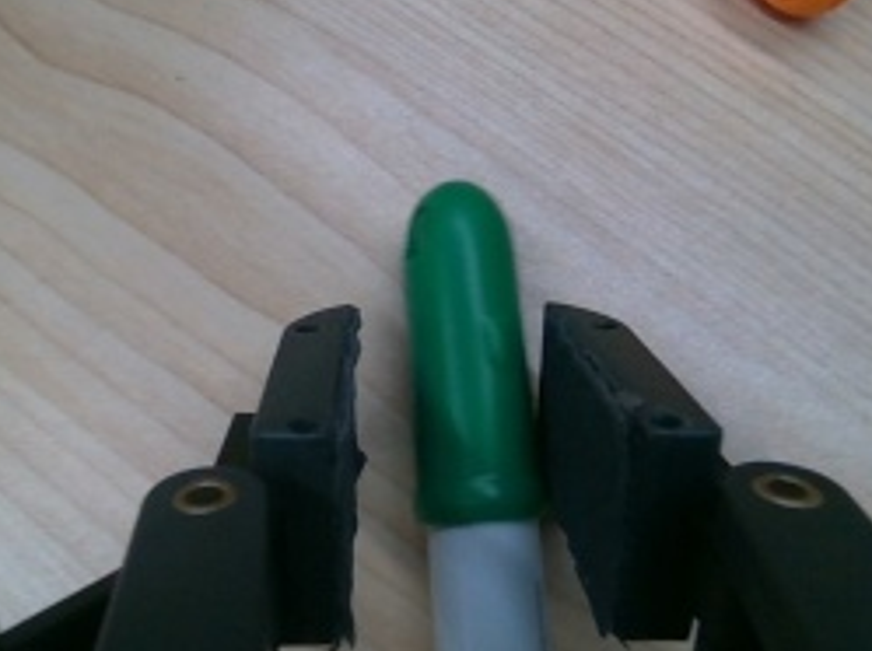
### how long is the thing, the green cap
1.6 inches.

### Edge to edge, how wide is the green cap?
0.5 inches.

